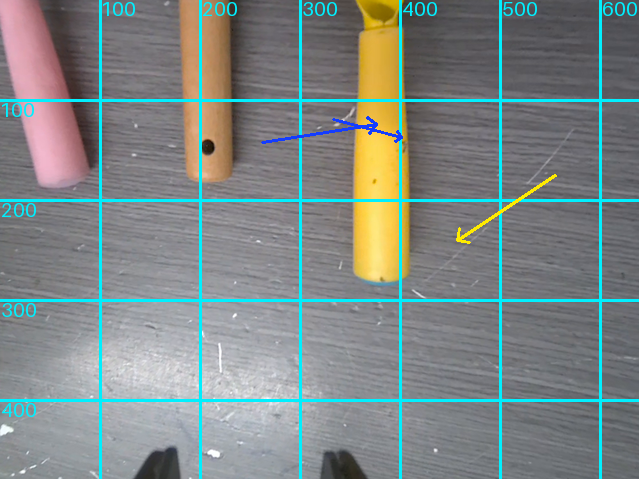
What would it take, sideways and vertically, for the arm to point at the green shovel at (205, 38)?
2.8 centimetres to the left, 7.2 centimetres up
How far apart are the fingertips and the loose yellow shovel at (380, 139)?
12.8 centimetres
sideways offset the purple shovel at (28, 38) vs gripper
11.1 centimetres to the left
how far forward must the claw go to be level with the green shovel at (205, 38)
14.3 centimetres
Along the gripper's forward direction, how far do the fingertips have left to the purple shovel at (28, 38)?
15.1 centimetres
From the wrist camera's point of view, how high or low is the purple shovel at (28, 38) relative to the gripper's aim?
7.1 centimetres up
